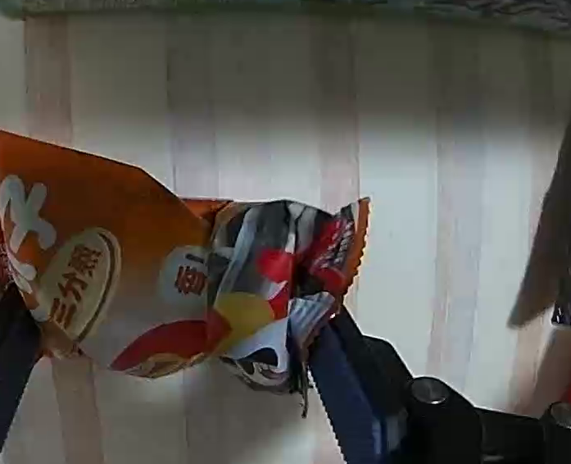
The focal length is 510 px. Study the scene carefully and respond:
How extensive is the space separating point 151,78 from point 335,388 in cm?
7.5

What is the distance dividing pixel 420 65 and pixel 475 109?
0.78 inches

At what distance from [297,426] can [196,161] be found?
0.244ft

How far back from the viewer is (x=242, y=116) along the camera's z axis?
0.362 ft

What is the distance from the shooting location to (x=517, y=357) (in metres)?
0.14

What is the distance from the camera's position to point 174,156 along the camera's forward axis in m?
0.11

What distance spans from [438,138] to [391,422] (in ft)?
0.24

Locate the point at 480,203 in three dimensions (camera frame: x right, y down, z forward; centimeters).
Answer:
(5.3, -0.6, 13.0)

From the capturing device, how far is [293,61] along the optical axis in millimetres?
111

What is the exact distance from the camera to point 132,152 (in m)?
0.10

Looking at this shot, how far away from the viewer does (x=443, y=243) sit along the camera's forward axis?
12.9cm

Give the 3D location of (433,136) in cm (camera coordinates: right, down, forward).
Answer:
(3.8, -2.3, 12.3)

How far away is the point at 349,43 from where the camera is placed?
114 mm

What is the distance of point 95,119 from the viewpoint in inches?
4.03

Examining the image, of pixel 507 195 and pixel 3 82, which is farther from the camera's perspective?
pixel 507 195

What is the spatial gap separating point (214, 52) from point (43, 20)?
41mm

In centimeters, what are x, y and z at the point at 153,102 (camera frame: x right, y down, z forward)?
(-2.8, -2.8, 10.5)

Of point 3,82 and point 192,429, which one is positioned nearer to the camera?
point 3,82

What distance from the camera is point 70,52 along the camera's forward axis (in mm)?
99

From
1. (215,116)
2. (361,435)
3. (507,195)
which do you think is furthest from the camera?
(507,195)

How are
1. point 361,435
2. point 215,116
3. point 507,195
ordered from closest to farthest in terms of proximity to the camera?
1. point 361,435
2. point 215,116
3. point 507,195

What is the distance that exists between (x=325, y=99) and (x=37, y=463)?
0.391ft
